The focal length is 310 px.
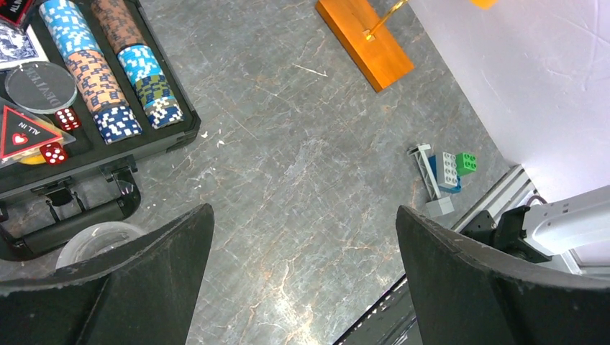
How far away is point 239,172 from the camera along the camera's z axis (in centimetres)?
45.3

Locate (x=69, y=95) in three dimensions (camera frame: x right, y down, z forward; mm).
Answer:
(-260, -85, 333)

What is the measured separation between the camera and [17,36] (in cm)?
32.8

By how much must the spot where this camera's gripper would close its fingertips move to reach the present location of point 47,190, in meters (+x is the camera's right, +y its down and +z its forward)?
(-0.261, -0.001, 0.159)

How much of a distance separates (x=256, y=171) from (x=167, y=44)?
23.0 cm

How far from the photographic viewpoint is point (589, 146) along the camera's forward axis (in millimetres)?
637

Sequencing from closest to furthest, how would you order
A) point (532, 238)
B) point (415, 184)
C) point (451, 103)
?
point (532, 238) < point (415, 184) < point (451, 103)

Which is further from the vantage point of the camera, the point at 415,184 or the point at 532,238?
the point at 415,184

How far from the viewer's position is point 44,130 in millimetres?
318

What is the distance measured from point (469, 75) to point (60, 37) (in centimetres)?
77.5

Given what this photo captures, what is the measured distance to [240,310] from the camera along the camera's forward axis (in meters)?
0.401

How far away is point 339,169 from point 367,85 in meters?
0.198

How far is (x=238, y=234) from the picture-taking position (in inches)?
16.80

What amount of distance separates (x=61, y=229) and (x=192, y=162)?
0.161 meters

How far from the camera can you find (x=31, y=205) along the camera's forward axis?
1.113ft

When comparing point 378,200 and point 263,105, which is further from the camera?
point 378,200

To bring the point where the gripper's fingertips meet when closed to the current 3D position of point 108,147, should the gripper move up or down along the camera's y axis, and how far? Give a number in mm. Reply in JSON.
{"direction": "up", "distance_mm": 47}

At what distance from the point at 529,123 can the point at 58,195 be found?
34.03 inches

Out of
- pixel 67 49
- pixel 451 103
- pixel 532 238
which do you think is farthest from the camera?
pixel 451 103

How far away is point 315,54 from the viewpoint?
1.887 feet

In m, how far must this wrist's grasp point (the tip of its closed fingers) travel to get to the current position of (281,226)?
0.315

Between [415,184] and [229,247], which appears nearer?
[229,247]

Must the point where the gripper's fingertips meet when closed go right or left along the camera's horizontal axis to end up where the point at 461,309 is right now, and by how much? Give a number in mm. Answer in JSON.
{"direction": "right", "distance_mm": 44}

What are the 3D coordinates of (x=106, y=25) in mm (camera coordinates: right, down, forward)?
(-243, -177, 368)

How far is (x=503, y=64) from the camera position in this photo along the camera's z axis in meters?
0.694

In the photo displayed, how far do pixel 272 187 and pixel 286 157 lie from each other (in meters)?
0.057

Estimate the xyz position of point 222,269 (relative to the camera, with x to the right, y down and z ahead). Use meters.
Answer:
(-0.114, 0.125, 0.406)
